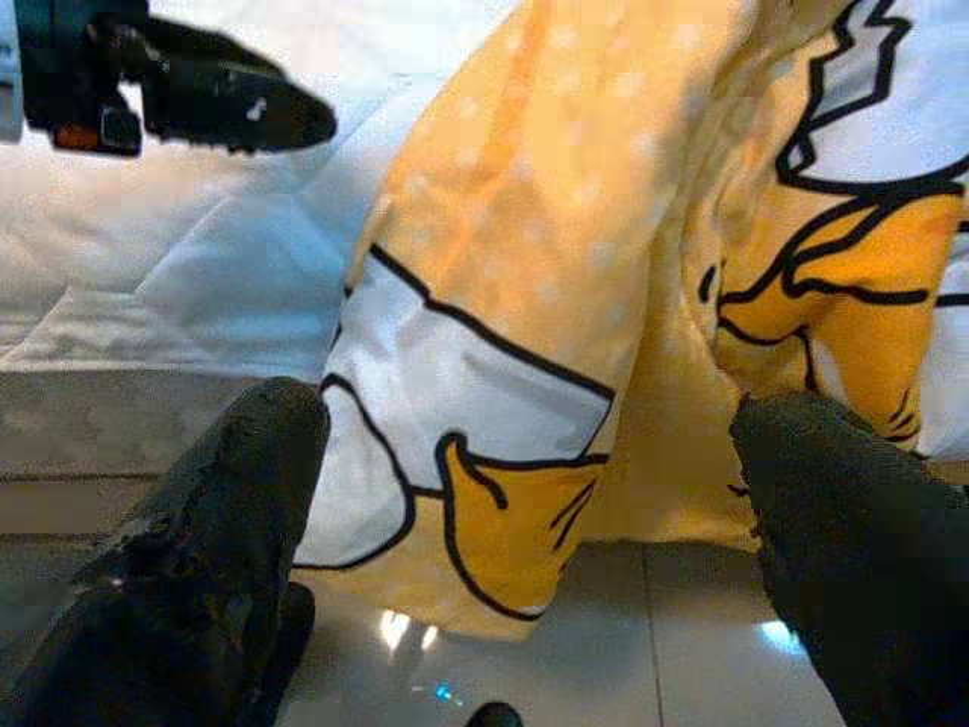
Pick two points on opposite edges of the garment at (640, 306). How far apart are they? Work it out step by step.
Physical size ≈ 26.8 cm
Opposite edges: (354, 265), (925, 348)
Apparent size = √((925 − 354)² + (348 − 265)²) = 577 px
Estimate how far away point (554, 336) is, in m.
0.268
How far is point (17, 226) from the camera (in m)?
0.337
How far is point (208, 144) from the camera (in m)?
0.230
